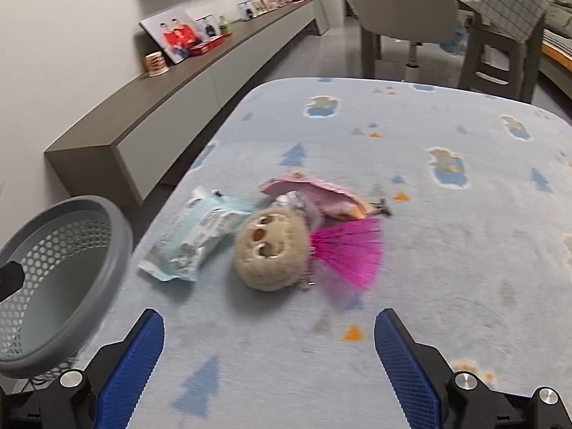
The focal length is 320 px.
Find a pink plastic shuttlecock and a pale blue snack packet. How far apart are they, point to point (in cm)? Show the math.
Pink plastic shuttlecock: at (349, 248), depth ≈ 25.6 cm
Pale blue snack packet: at (211, 215), depth ≈ 29.6 cm
Difference in the image plane ≈ 12.4 cm
Depth difference = 29.6 - 25.6 = 4.0 cm
Distance = √(difference in the image plane² + depth difference²) = √(12.4² + 4.0²) = 13.0 cm
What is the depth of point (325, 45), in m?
2.35
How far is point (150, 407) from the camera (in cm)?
21.2
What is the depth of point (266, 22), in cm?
148.1
